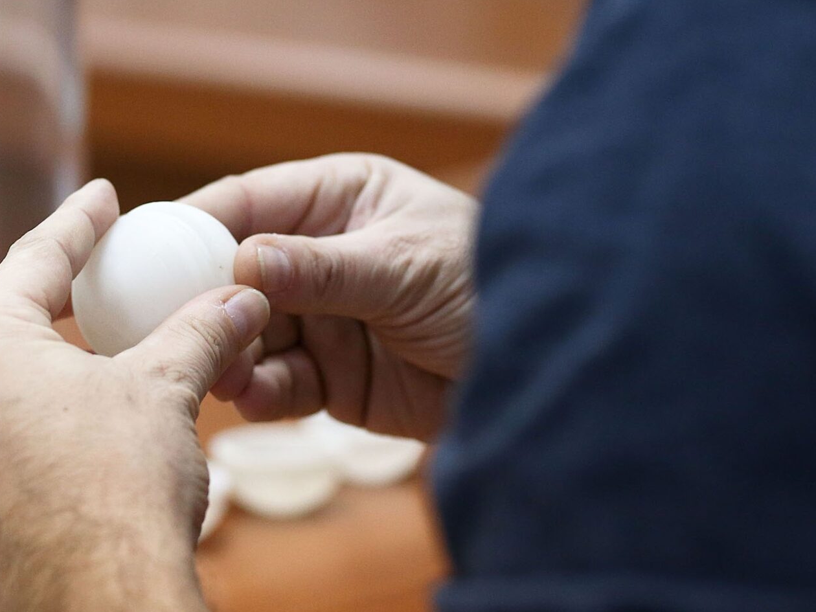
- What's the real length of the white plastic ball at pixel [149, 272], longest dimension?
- Roughly 2 inches.
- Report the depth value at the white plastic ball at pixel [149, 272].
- Roughly 31 inches.
